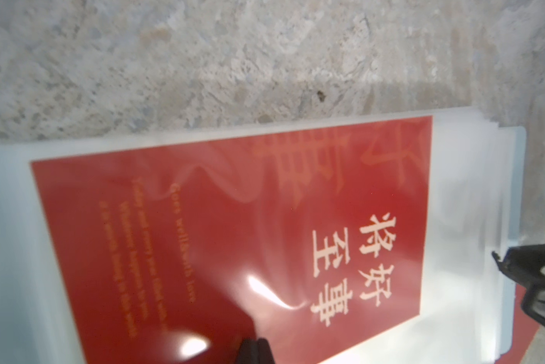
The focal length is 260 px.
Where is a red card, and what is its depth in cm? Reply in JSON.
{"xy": [217, 242], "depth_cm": 9.1}
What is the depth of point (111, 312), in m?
0.082
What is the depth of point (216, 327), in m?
0.094
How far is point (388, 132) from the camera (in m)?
0.115
